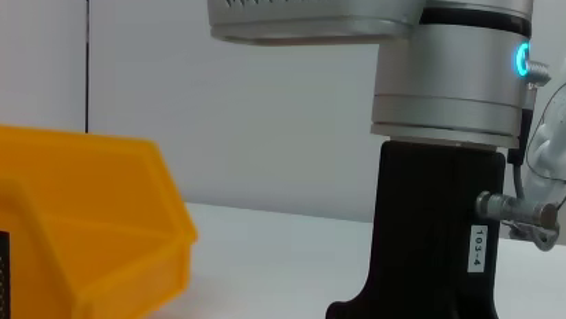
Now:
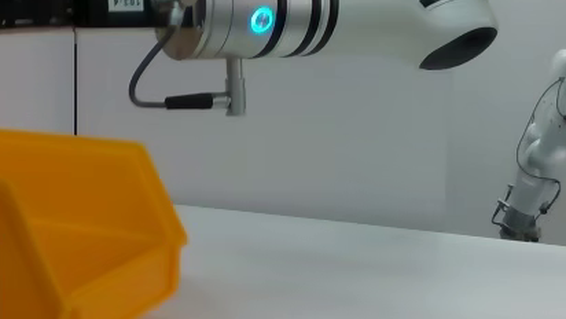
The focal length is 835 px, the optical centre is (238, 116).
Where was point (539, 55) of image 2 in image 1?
[549, 56]
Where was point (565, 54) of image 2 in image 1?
out of view
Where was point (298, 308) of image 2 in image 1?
[307, 306]
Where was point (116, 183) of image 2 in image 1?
[127, 180]
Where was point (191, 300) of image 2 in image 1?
[201, 297]
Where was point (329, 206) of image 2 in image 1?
[338, 205]
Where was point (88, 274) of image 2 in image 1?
[100, 270]
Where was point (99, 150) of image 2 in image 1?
[111, 148]
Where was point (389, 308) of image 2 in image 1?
hidden
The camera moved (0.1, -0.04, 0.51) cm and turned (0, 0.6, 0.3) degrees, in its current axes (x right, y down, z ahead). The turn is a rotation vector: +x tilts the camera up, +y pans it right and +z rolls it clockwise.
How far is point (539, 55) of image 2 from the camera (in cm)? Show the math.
In image 1: (549, 56)
Lens distortion: small
Without the rotation = (549, 56) rotated by (0, -0.6, -0.3) degrees = (539, 55)
Shift in x = 539 - 539 = 0 px, too small to triangulate
Depth: about 241.1 cm
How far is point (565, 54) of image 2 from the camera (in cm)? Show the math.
In image 1: out of view, so can't triangulate
Depth: about 200.9 cm
